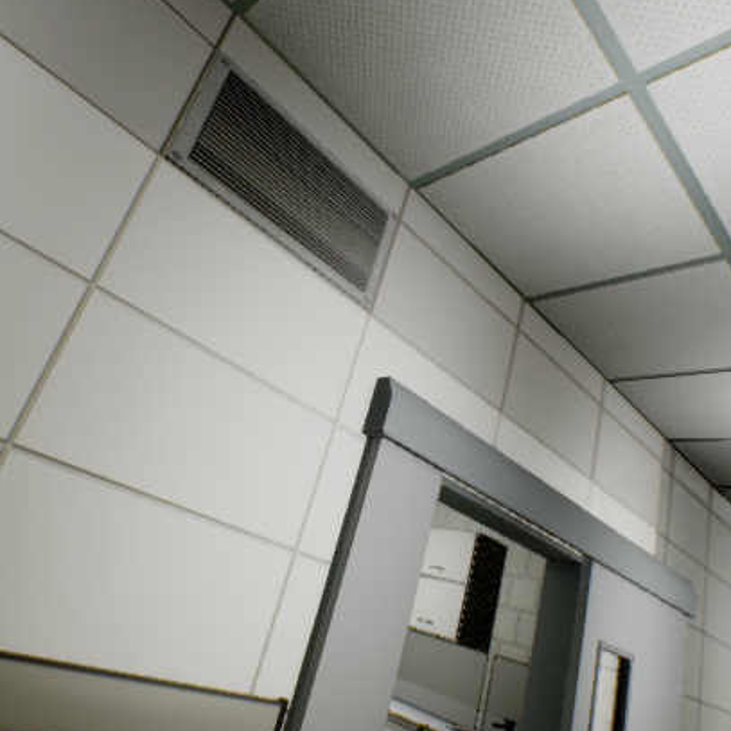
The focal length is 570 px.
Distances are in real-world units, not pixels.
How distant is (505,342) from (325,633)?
1768 millimetres

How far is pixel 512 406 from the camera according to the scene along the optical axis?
121 inches

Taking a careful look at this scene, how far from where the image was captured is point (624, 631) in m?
3.46

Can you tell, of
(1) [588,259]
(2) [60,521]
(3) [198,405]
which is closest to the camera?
(2) [60,521]

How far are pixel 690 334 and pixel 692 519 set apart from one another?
7.22ft

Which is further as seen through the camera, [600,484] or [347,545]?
[600,484]

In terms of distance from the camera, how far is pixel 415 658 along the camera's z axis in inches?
186

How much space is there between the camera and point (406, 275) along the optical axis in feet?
8.56

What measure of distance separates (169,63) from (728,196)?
2.10m

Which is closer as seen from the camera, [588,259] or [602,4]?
[602,4]

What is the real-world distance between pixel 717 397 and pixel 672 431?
0.66 metres

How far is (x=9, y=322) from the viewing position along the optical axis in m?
1.50

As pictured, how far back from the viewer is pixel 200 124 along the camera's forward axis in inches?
77.0

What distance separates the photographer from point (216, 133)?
199cm

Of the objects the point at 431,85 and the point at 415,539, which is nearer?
the point at 431,85

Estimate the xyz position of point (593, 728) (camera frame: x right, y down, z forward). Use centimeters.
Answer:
(129, 206, 326)

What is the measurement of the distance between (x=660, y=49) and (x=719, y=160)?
527 millimetres

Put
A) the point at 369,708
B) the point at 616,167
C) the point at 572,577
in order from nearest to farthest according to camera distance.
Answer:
1. the point at 369,708
2. the point at 616,167
3. the point at 572,577

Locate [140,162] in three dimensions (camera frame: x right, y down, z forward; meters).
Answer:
(-0.71, -0.64, 1.80)

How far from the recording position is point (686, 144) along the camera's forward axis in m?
2.11

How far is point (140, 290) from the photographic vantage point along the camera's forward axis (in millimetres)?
1753

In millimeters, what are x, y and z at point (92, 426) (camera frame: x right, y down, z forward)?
(-782, 175, 1607)

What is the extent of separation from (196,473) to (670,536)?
384cm
